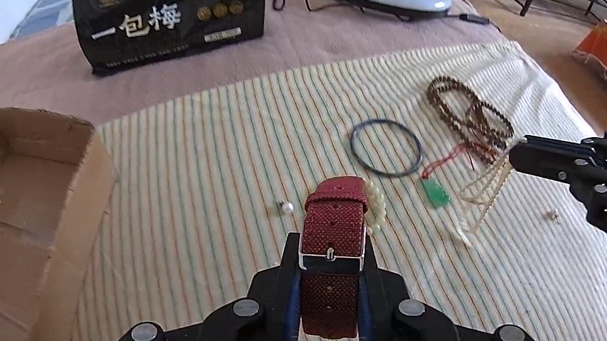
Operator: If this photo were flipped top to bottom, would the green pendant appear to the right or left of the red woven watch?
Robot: Right
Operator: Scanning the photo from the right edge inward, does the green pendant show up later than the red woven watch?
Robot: No
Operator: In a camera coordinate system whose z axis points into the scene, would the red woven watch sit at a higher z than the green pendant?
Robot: No
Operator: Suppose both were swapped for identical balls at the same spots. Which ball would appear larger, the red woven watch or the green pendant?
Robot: The red woven watch
